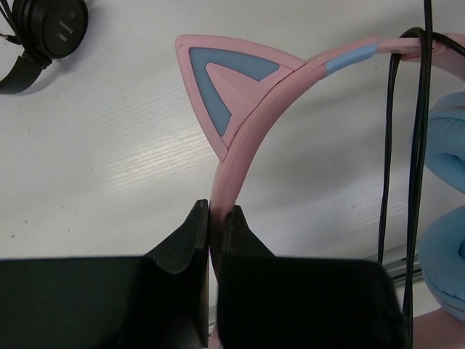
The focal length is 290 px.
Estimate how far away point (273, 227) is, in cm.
32.5
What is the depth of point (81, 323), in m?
0.031
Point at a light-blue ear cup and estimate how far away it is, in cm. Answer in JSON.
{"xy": [441, 249], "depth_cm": 17.2}
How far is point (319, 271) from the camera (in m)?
0.034
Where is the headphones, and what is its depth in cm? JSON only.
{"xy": [49, 27], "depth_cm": 26.2}
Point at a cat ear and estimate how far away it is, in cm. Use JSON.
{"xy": [228, 74], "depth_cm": 11.6}
